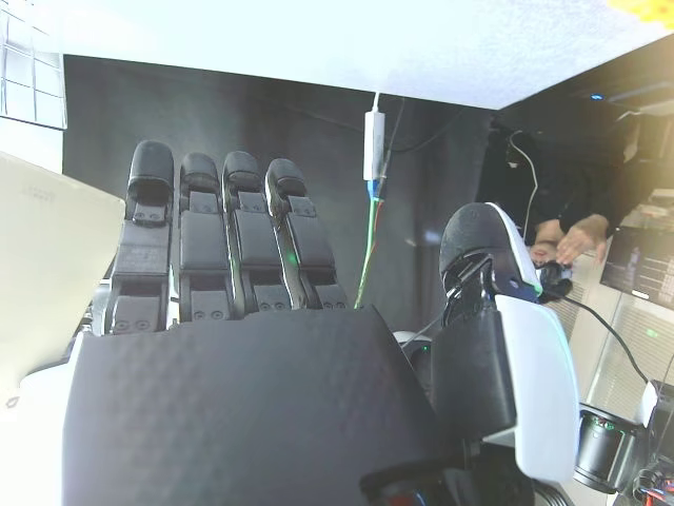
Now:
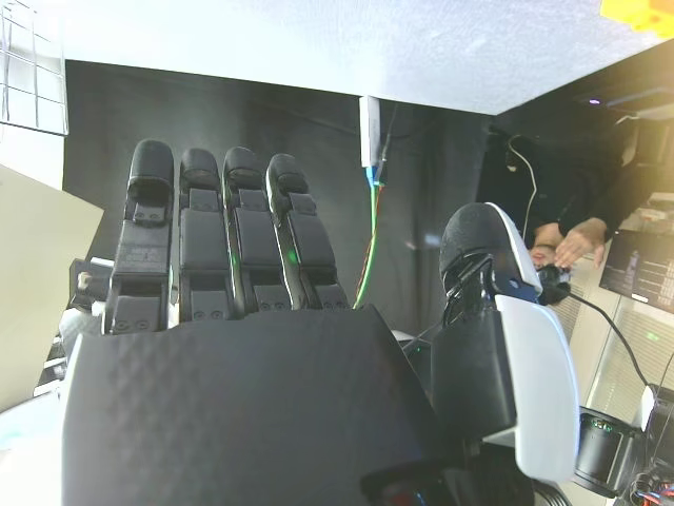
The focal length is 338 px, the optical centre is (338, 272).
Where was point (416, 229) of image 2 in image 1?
[417, 225]
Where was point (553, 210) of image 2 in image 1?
[554, 206]
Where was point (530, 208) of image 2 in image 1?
[531, 205]
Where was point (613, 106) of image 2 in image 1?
[615, 102]
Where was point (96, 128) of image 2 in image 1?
[95, 123]
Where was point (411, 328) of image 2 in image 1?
[412, 324]
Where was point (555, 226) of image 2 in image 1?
[556, 222]
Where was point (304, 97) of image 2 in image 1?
[305, 92]
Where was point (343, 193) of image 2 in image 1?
[344, 189]
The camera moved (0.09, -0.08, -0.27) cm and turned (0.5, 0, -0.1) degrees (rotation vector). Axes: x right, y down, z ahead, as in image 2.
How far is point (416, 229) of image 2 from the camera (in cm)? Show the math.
Same point in image 1: (417, 225)
Lens distortion: small
With the camera's turn undone = (417, 225) rotated by (-0.5, 0, 0.1) degrees = (417, 228)
Parallax in x = 417 - 416 = 1 px, too small to triangulate
Depth by eye: about 87.5 cm
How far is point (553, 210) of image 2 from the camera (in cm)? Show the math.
Same point in image 1: (554, 206)
Lens distortion: small
With the camera's turn undone = (554, 206) rotated by (-0.5, 0, 0.1) degrees = (554, 209)
Parallax in x = 554 - 553 = 1 px, too small to triangulate
Depth by eye: about 113.1 cm
